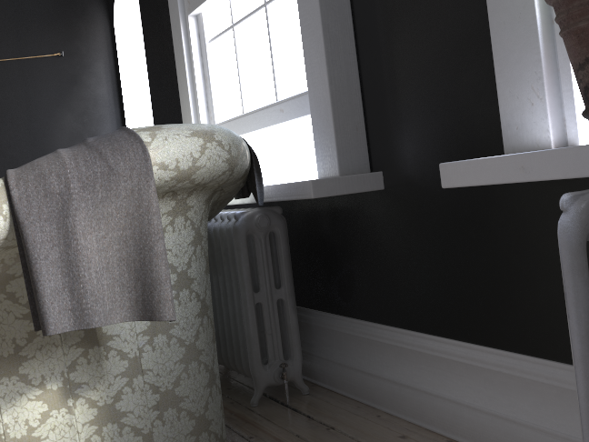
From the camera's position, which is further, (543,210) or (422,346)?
(422,346)

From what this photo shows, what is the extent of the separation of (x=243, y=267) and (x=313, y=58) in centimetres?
91

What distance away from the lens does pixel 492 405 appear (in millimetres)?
2528

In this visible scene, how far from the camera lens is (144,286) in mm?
2255

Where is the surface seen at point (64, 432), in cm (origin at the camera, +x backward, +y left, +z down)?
(-236, 67, 62)

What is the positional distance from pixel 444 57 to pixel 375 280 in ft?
3.15

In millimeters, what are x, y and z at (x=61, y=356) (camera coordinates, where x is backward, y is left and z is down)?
(-2356, 682, 394)

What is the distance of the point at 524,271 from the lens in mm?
2344

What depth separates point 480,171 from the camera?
1.99m

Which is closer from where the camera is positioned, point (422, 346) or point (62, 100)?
point (422, 346)

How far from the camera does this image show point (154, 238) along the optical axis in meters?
2.25

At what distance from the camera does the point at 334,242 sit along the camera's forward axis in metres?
3.40

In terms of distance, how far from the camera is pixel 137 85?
6517 mm

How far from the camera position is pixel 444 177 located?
2.12 metres

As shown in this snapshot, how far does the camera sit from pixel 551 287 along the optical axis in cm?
225

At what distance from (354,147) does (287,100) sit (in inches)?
24.2

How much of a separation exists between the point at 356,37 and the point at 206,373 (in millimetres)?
1346

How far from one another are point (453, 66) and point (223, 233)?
1.39 metres

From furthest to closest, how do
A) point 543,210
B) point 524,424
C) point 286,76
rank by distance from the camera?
point 286,76
point 524,424
point 543,210

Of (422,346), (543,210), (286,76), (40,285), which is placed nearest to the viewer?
(40,285)

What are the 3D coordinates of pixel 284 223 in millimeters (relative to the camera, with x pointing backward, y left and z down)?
(-3449, 41, 9)

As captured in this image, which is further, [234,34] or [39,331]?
[234,34]

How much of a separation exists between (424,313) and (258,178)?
29.6 inches
